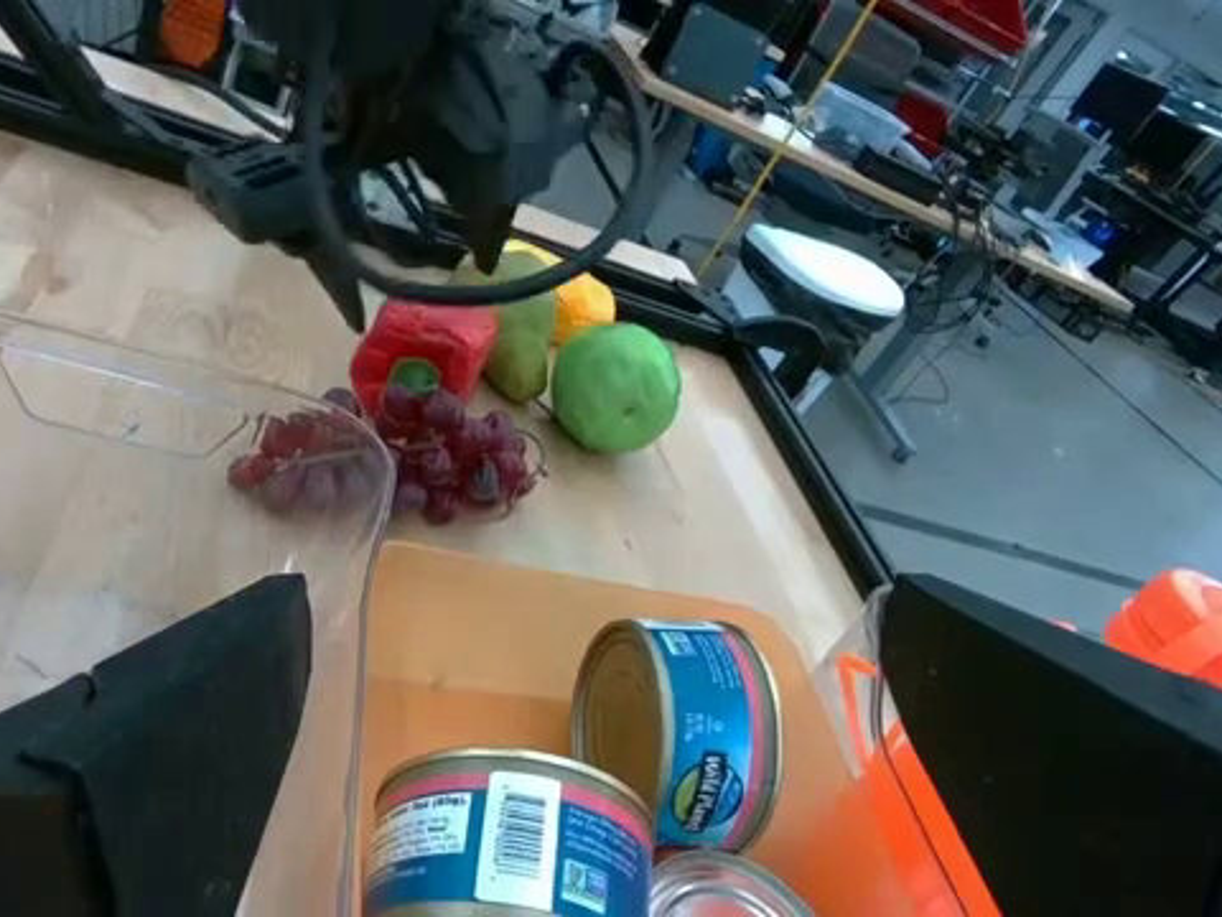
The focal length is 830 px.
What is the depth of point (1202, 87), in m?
4.45
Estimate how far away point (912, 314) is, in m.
2.90
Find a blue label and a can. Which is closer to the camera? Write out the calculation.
Blue label: at (698, 806), depth ~ 26.6 cm
Can: at (512, 831), depth ~ 20.6 cm
Depths: 20.6 < 26.6
Closer: can
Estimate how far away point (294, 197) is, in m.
0.30
